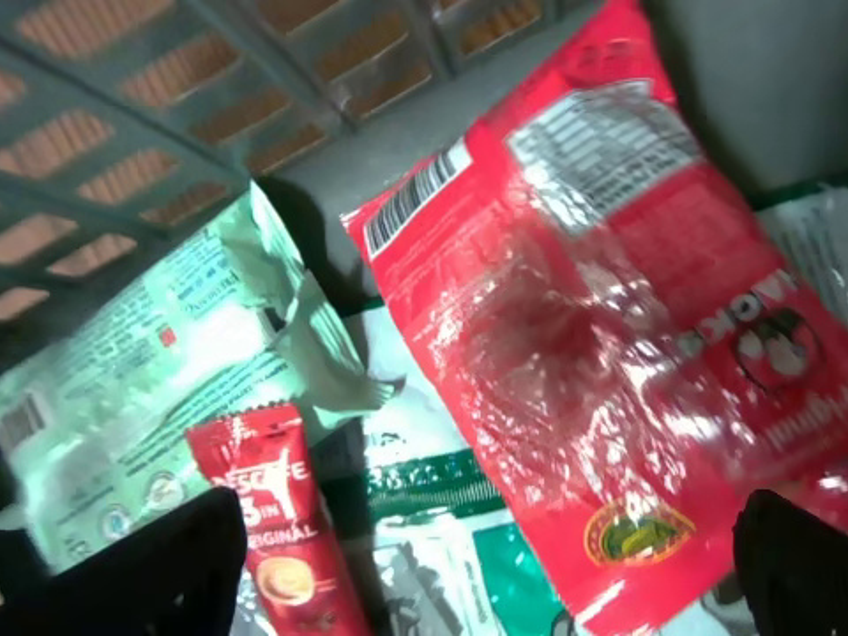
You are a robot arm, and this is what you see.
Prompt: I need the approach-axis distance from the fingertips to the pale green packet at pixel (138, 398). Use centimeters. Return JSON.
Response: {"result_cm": 7.3}

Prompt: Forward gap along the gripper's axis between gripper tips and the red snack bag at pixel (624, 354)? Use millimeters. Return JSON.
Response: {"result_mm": 48}

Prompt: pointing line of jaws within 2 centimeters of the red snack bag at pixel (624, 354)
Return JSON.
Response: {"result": false}

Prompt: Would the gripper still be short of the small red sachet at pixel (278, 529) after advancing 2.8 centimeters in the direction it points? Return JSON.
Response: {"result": true}

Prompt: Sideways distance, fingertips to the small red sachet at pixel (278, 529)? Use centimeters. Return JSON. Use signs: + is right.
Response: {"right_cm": -5.7}

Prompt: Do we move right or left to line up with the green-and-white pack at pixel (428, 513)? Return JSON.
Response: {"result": "left"}

